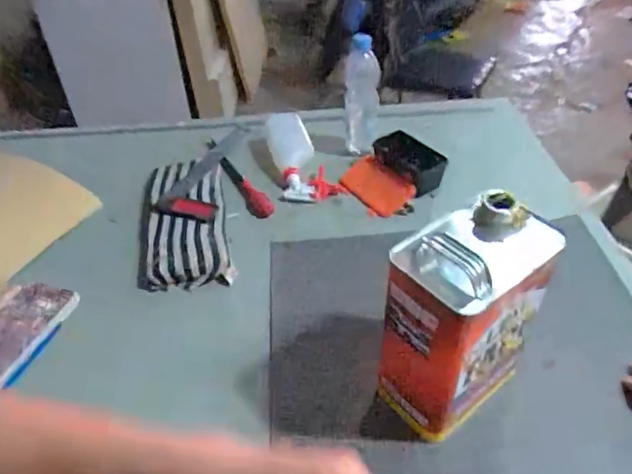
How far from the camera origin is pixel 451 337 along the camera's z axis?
0.466m

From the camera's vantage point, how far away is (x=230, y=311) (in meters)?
0.954

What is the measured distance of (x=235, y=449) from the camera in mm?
321

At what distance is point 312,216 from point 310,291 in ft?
0.456

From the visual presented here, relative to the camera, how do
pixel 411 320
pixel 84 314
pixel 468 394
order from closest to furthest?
pixel 411 320 < pixel 468 394 < pixel 84 314

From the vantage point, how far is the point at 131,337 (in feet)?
3.273

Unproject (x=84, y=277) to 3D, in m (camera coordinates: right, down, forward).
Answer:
(-0.467, 0.082, 1.009)

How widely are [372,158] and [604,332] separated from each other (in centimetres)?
49.7

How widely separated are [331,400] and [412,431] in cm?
11.0

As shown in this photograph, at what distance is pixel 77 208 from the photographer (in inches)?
40.48

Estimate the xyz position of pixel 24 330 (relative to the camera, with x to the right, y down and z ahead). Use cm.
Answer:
(-42.1, 13.5, 72.3)

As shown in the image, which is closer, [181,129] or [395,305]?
[395,305]

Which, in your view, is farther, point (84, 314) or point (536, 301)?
point (84, 314)

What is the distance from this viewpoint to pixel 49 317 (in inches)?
29.45

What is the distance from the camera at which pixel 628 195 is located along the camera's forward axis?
1.863 m

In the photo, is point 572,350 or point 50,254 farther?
point 50,254

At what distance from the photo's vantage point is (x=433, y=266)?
1.538ft

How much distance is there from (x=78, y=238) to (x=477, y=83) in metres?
1.654

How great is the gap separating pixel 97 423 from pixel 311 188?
671 mm

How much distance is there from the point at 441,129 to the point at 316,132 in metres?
0.296

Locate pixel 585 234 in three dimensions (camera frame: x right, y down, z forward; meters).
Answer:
(0.423, -0.004, 0.770)

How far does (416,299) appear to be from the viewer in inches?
18.37

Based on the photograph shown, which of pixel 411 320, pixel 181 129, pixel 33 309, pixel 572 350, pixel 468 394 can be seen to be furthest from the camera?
pixel 181 129
